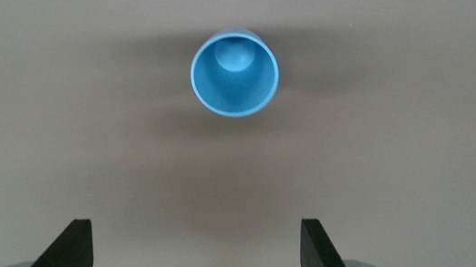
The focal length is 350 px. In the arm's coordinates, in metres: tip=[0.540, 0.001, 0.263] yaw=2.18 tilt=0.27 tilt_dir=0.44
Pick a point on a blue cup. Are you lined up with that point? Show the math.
Blue cup: pixel (233, 66)
Where the gripper would land: (220, 66)
Offset right in the picture: about 0.016 m
Offset up in the picture: about -0.001 m
Picture right, in the arm's axes = (cos(yaw), sin(yaw)) = (cos(2.18), sin(2.18)) = (-0.572, 0.820)
Picture up, in the arm's axes = (-sin(yaw), cos(yaw)) = (-0.820, -0.572)
Move = offset right * picture right + offset up * picture up = 0.016 * (-0.572, 0.820) + (-0.001) * (-0.820, -0.572) = (-0.008, 0.014) m
Goal = tip + move = (0.540, 0.001) + (-0.008, 0.014) = (0.532, 0.015) m
Length of the move = sqrt((-0.008)^2 + 0.014^2) = 0.016 m
Lined up (within 0.02 m)? 0.016 < 0.02, so yes
